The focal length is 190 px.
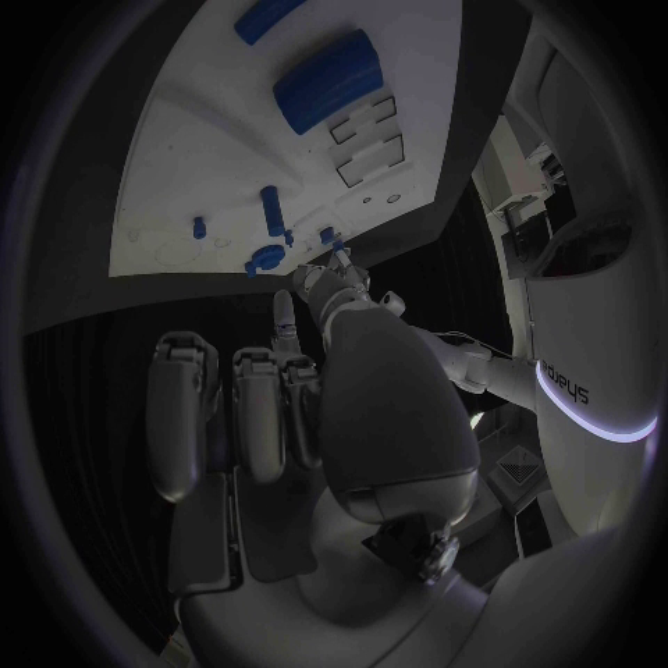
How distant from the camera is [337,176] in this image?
0.627 ft

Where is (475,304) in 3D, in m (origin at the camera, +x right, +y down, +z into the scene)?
(1.004, -0.157, 1.045)

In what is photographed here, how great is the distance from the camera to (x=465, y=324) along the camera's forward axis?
1.088 meters

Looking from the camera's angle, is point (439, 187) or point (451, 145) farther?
point (439, 187)

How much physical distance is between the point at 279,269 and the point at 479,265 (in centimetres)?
129.9

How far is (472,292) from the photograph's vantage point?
1043 mm

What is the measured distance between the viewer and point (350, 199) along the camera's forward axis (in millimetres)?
241

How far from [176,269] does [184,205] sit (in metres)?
0.153

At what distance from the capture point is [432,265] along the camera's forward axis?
3.660 ft

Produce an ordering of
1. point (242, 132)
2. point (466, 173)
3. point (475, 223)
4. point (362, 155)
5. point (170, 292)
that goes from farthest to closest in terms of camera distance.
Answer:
point (475, 223), point (170, 292), point (466, 173), point (362, 155), point (242, 132)

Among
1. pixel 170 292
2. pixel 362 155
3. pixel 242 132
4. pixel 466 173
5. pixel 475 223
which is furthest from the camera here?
pixel 475 223

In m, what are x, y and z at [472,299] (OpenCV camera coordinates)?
(0.982, -0.179, 1.049)

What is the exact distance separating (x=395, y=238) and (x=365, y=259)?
156 mm

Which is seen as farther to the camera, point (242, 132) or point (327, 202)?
point (327, 202)

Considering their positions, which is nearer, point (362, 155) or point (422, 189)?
point (362, 155)

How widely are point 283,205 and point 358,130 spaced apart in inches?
4.76

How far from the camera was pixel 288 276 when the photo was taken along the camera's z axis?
539mm

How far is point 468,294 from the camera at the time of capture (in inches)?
41.51

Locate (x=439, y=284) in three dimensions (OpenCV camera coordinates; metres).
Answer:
(0.744, -0.259, 1.117)

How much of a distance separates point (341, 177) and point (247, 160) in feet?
0.311

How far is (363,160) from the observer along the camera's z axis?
0.505 feet

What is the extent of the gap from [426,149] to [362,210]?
0.132 metres

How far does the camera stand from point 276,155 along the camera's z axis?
0.445 feet
